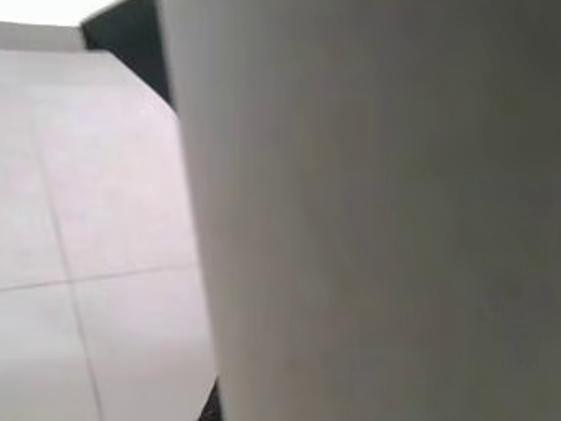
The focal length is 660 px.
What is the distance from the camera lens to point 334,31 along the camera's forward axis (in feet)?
0.141

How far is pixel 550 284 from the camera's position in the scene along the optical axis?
0.139ft

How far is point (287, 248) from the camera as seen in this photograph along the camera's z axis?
50mm

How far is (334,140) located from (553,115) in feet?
0.047

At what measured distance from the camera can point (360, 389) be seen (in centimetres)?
5.0

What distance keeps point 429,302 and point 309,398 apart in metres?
0.014

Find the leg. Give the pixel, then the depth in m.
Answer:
[502, 264], 0.043 m

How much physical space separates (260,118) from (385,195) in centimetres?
1.1

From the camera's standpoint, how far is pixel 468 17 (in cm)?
4.0

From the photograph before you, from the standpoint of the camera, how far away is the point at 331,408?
2.04 inches

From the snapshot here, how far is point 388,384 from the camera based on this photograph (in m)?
0.048

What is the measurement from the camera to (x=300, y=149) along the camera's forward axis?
0.153 ft

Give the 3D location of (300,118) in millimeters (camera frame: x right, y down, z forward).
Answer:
(2, -6, 46)

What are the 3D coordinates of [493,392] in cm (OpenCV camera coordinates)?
(1.6, 1.3, 4.6)
